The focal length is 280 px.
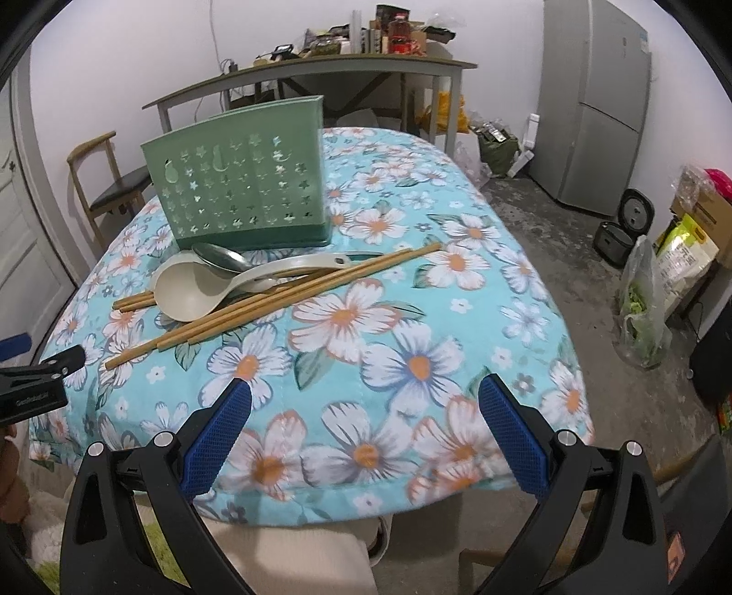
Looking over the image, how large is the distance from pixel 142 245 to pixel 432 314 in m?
0.38

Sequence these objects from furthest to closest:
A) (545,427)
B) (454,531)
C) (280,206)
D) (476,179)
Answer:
(476,179)
(454,531)
(280,206)
(545,427)

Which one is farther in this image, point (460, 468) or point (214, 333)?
point (214, 333)

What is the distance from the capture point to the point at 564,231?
1262 millimetres

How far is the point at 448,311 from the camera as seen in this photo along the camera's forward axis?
207mm

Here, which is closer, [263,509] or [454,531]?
[263,509]

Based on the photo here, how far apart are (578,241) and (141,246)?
1764mm

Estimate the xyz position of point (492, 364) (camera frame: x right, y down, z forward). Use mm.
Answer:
(90, 43, 178)

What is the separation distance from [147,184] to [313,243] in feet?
3.77

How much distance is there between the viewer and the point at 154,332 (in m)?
0.20

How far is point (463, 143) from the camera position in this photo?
54.36 inches

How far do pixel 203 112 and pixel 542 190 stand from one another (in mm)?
2393

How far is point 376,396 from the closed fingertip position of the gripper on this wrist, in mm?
44

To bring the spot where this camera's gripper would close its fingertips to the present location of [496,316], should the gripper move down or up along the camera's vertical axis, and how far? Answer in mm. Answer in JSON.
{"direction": "up", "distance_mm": 25}

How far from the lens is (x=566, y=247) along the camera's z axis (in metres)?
1.15

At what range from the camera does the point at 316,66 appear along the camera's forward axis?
0.63m

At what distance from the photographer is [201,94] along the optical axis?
0.68 m

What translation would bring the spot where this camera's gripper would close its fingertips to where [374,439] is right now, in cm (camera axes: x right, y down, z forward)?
(0.6, 4.5, 2.4)

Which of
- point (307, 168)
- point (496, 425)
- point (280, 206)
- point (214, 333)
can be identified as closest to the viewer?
point (496, 425)

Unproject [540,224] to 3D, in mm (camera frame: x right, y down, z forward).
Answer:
(980, -431, 1291)

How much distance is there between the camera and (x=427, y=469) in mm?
146

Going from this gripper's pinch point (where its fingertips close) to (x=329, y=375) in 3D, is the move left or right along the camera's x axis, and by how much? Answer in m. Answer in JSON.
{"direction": "left", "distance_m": 0.022}

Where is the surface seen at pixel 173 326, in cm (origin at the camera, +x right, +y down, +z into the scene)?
(-16.1, 2.0, 20.1)

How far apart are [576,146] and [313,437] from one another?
198.2 centimetres

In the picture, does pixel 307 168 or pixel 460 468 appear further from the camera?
pixel 307 168

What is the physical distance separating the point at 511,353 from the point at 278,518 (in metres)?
0.19

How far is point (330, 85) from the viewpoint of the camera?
1.40 m
